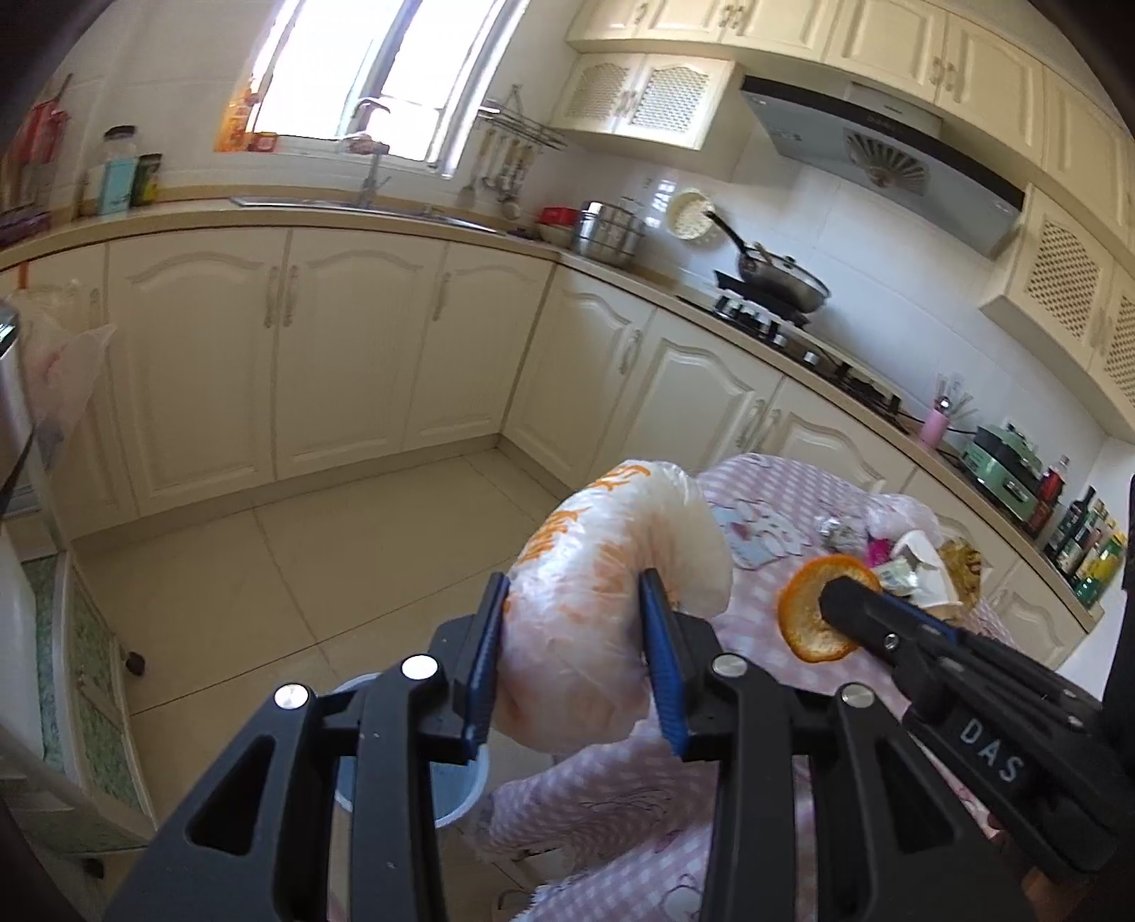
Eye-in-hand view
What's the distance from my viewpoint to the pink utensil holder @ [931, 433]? 104.7 centimeters
